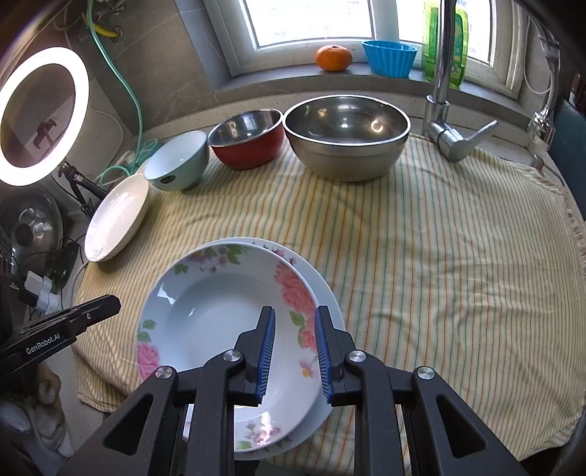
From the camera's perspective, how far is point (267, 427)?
0.127m

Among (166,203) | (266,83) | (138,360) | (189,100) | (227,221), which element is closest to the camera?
(138,360)

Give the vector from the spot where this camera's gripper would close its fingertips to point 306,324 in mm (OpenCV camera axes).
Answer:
(8, 15, 30)

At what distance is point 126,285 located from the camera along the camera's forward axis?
253 mm

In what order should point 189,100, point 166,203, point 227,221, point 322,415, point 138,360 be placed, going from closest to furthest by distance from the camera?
point 322,415 < point 138,360 < point 227,221 < point 166,203 < point 189,100

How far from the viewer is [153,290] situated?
18.7cm

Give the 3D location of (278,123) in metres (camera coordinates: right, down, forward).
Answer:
(-0.020, -0.164, 0.253)

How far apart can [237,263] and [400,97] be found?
439 millimetres

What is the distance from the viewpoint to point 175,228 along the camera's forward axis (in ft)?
0.903

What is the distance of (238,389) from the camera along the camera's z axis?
65mm

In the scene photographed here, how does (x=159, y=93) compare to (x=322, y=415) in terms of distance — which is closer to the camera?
(x=322, y=415)

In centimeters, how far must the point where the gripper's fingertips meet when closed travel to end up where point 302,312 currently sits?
3.6

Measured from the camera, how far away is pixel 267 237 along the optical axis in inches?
9.40

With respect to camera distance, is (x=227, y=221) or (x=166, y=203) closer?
(x=227, y=221)

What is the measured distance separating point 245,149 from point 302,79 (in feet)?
0.868

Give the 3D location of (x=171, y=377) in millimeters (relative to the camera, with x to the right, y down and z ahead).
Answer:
(-43, 43, 62)

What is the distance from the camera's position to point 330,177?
0.787ft

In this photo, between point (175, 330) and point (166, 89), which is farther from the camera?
point (166, 89)

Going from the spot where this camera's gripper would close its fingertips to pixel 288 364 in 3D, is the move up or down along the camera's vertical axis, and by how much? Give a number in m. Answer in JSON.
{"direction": "down", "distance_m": 0.049}

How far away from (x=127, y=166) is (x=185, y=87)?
24.8 cm

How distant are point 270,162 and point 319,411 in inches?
11.64

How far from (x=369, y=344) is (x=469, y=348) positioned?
0.101 metres

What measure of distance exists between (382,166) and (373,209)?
49 mm

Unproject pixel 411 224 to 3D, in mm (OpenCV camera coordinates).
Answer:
(123, -31, 214)

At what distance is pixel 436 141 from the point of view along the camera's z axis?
0.820 feet

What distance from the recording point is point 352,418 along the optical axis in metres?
0.146

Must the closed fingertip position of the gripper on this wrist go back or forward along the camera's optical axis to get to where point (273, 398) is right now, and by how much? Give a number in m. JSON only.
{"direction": "forward", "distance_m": 0.022}
